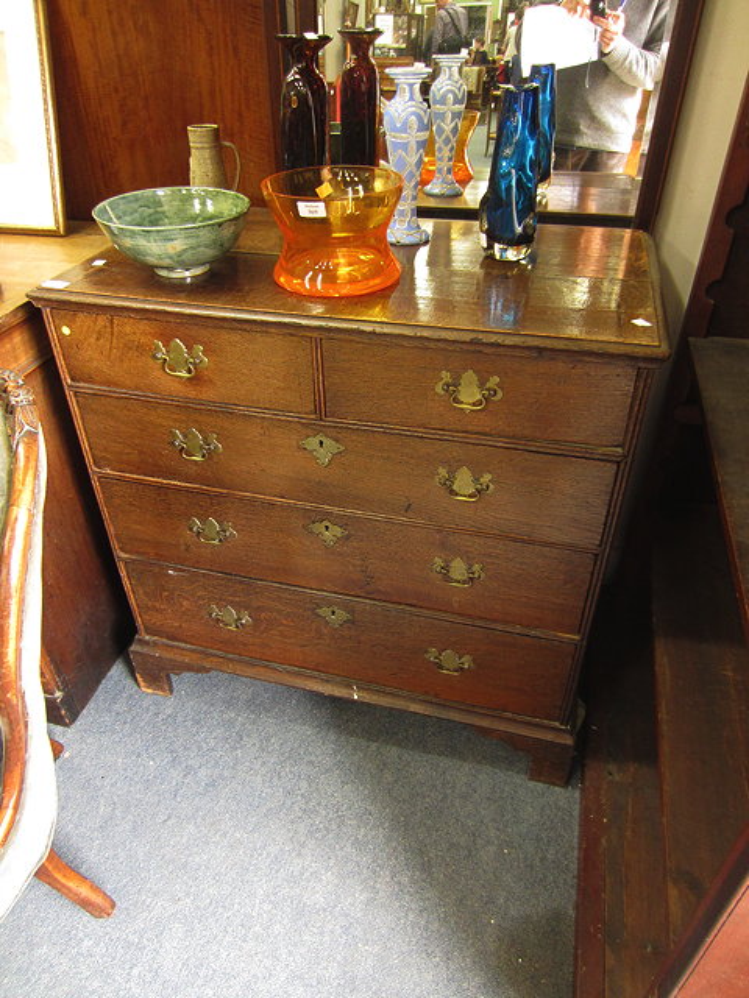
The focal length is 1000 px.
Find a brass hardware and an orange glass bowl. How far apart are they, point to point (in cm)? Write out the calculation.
Brass hardware: pixel (468, 390), depth ≈ 149.7 cm
Orange glass bowl: pixel (334, 228), depth ≈ 158.7 cm
Gap across the image ≈ 33.6 cm
Depth gap = 158.7 − 149.7 = 9.0 cm
Total distance = √(gap across the image² + depth gap²) = √(33.6² + 9.0²) = 34.8 cm
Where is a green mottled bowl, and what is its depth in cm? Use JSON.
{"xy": [173, 226], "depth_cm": 151.6}
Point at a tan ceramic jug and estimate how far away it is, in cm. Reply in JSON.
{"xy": [209, 158], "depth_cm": 176.7}
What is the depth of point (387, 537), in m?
1.71
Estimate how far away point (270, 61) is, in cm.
181.2
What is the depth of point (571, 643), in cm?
173.2
